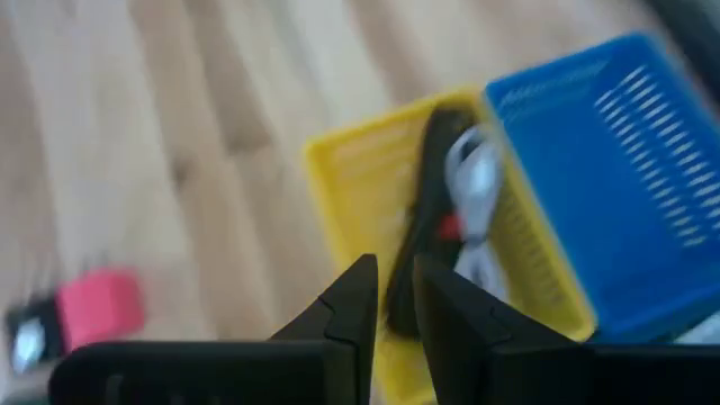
### What is the camera-frame offset (left/right, up/down, forward/back) of the blue basket near (613, 141) relative to the yellow basket near (361, 161)? No need to be exact.
182 millimetres right, 18 millimetres up, 25 millimetres forward

### Which way must the red-pink block near (98, 299) move to reach the yellow basket near (361, 161), left or right?
Right

### To put the red-pink block near (98, 299) at the yellow basket near (361, 161), which way in the frame must it move? Answer with up or down.
Up

### Would the fingertips overshoot the red-pink block near (98, 299) if the gripper advanced 200 millimetres? Answer yes or no.
Yes

